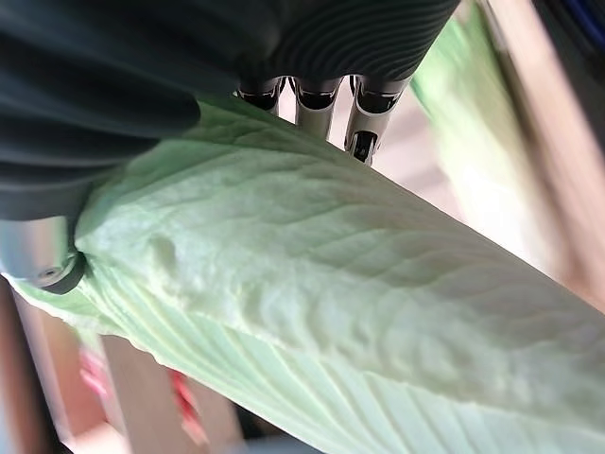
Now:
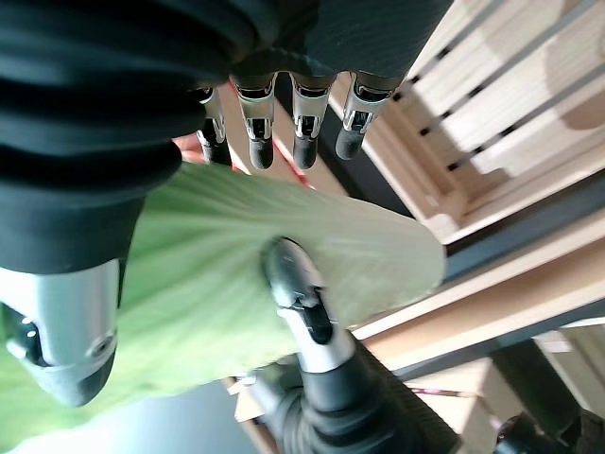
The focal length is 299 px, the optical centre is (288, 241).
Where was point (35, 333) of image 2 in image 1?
moved
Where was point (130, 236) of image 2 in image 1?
on the gripper
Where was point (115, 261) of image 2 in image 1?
on the gripper
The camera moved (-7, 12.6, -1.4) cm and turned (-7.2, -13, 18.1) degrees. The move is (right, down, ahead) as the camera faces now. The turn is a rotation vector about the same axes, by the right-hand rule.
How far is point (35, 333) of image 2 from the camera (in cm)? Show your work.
Match in image 1: it moved, so can't triangulate
Depth by eye ≈ 6.2 cm
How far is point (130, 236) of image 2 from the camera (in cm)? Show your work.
Match in image 1: it moves with the camera, so can't triangulate
Depth by eye ≈ 6.7 cm
